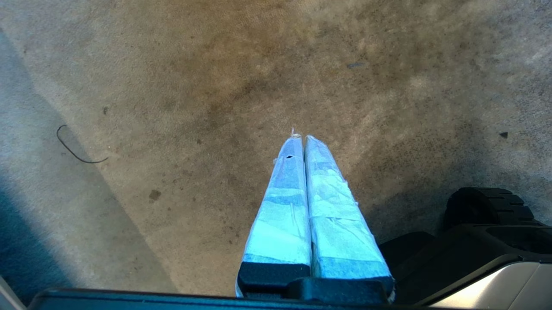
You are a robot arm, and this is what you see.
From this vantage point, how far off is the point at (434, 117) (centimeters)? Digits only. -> 47.1
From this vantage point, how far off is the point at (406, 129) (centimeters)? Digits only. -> 47.7
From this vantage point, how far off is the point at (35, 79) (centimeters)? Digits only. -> 47.3
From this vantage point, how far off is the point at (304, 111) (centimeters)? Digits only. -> 47.4
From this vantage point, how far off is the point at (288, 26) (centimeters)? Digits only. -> 44.2
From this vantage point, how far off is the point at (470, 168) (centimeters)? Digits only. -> 49.0
